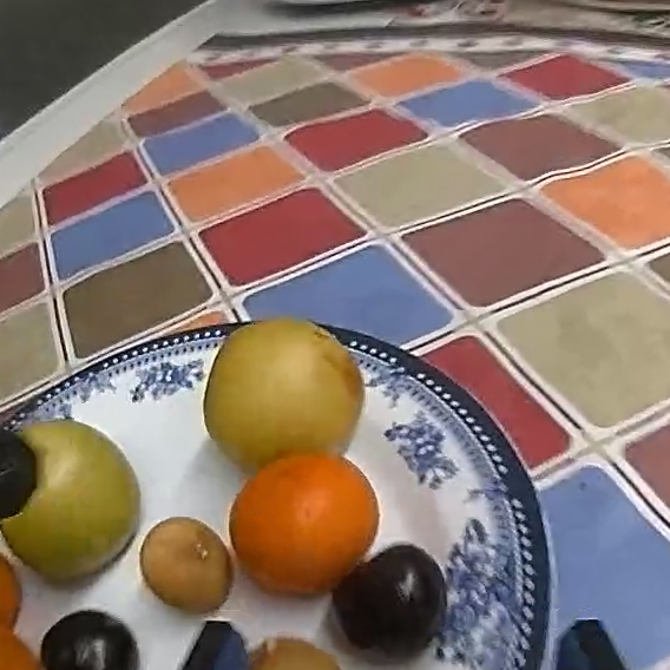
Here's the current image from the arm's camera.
Is the blue-and-white plate at pixel column 498, row 457 on the right-hand or left-hand side of the plum at pixel column 392, row 600 in this picture? Return JSON.
Answer:
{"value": "right"}
The blue-and-white plate at pixel column 498, row 457 is the goal: which vertical direction on screen gets the plum at pixel column 392, row 600 there? Return JSON.
Answer:
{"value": "up"}
Considering only width, is the plum at pixel column 392, row 600 too wide to pass between fingers opened to 60 millimetres? Return JSON.
Answer:
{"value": false}
